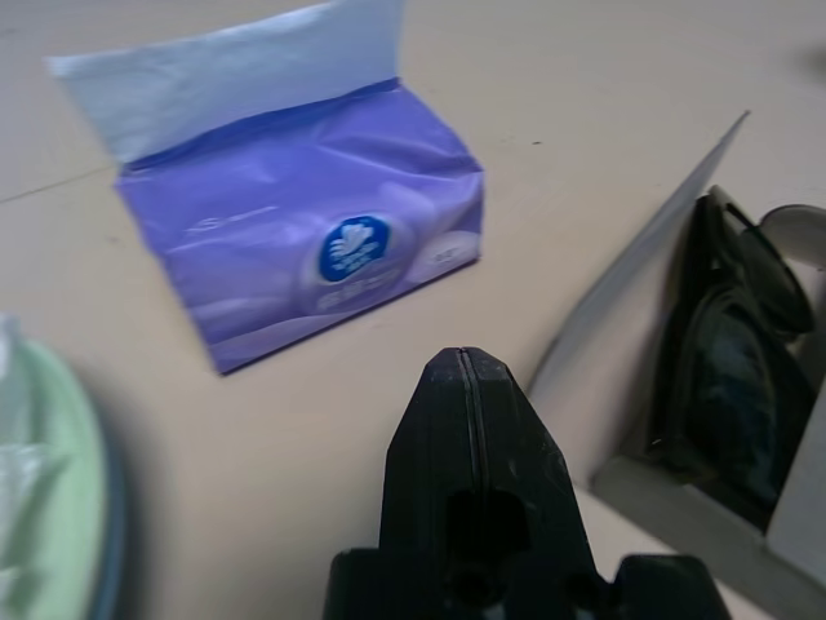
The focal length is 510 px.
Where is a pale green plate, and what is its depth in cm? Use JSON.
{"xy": [56, 549], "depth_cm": 11.8}
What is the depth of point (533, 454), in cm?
8.0
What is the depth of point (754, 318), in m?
0.150
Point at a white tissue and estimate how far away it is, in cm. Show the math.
Pixel: (150, 97)
Endpoints: (84, 111), (397, 47)
Apparent span = √((397 − 84)² + (111 − 47)²) = 319 px
True span ≈ 10.3 cm
Distance = focal length × true span ÷ apparent span = 510 × 10.3 ÷ 319 = 16.5 cm
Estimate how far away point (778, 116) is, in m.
0.295
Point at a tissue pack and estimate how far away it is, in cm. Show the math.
Pixel: (297, 190)
Endpoints: (224, 30), (357, 312)
Apparent span = √((357 − 224)² + (312 − 30)²) = 312 px
True span ≈ 9.9 cm
Distance = focal length × true span ÷ apparent span = 510 × 9.9 ÷ 312 = 16.2 cm
